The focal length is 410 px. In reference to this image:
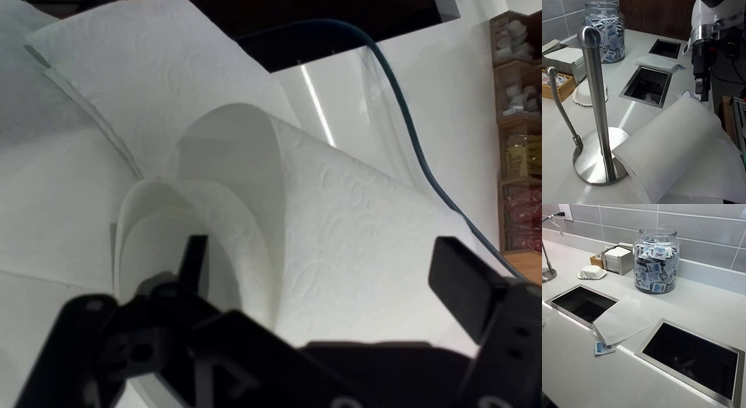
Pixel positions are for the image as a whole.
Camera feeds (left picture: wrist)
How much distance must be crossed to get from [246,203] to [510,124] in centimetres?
92.0

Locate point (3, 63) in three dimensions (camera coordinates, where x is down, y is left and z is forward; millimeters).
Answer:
(-74, 143, 211)

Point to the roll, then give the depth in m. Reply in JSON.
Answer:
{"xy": [361, 227], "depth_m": 0.227}

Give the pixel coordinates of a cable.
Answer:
(410, 119)

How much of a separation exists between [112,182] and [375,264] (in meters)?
0.160

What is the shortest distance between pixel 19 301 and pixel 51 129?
0.094 metres

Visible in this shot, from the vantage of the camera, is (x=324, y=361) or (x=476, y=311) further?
(x=476, y=311)

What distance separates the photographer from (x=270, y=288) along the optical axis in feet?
0.576

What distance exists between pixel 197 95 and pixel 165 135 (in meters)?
0.048

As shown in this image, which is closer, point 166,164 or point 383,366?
point 383,366

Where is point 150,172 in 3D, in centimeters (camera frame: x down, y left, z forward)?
(-2.1, 7.9, 26.5)

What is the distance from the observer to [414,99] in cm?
62.9

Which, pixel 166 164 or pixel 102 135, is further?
pixel 166 164

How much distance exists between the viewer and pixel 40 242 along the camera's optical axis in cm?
20.8

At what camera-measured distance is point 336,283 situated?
0.655 feet

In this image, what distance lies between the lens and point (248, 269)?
171mm

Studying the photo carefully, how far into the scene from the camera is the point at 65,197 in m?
0.222

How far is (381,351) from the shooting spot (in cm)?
9.6

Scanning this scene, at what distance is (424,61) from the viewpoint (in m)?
0.686
